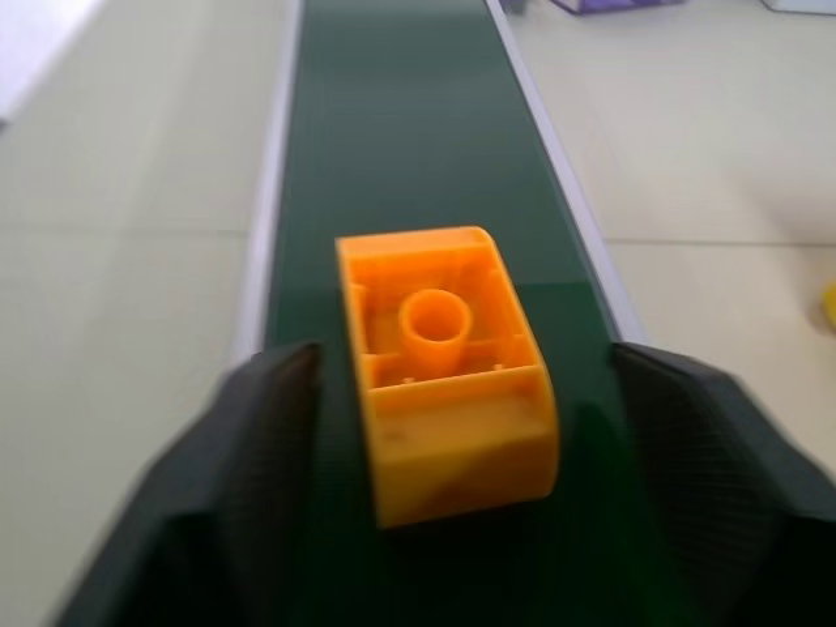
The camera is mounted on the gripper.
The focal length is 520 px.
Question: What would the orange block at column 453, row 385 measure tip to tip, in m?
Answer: Judging from the image, the orange block at column 453, row 385 is about 0.06 metres long.

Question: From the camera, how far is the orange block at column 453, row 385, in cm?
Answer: The orange block at column 453, row 385 has a depth from the camera of 9 centimetres.

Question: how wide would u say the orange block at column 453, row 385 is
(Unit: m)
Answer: Edge to edge, the orange block at column 453, row 385 spans 0.03 metres.

